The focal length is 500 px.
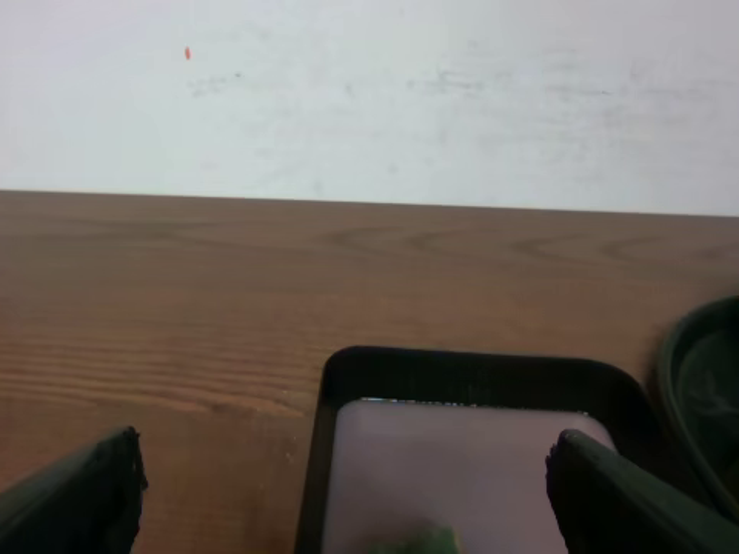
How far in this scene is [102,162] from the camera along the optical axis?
0.563m

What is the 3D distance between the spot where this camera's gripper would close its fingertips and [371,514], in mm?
183

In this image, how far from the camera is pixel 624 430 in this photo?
0.979 ft

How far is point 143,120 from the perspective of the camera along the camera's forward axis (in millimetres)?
537

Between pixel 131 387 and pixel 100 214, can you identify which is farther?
pixel 100 214

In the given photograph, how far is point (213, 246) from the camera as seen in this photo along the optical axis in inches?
19.31

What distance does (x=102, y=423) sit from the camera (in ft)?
0.974

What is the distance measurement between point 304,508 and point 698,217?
1.869ft

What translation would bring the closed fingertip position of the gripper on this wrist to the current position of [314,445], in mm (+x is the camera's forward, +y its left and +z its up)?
(175, 25, -58)

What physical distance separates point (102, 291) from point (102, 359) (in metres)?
0.093

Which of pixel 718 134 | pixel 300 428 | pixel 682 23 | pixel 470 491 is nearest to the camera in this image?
pixel 470 491

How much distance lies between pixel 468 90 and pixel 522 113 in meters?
0.064

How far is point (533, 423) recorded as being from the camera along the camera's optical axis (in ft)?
1.026

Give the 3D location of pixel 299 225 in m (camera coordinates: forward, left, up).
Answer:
(0.537, 0.076, 0.055)

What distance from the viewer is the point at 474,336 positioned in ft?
1.282

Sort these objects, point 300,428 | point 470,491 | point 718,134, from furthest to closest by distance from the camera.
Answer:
point 718,134 → point 300,428 → point 470,491

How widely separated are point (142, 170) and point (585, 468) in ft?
1.939

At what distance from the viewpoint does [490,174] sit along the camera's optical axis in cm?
57.0

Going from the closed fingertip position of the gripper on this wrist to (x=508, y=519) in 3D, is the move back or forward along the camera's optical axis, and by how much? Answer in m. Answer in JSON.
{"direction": "forward", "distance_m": 0.162}

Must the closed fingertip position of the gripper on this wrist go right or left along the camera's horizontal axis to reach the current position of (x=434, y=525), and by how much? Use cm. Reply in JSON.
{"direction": "right", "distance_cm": 3.8}

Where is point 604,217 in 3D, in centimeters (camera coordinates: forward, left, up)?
(57.9, -26.6, 6.7)

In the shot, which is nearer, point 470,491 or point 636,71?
point 470,491

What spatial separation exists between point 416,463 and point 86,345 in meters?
0.251

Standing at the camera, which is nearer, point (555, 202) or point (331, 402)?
point (331, 402)

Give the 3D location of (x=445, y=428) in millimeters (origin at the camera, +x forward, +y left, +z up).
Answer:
(307, -46, -92)

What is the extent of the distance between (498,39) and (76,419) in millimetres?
484

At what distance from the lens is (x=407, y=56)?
50.0 centimetres
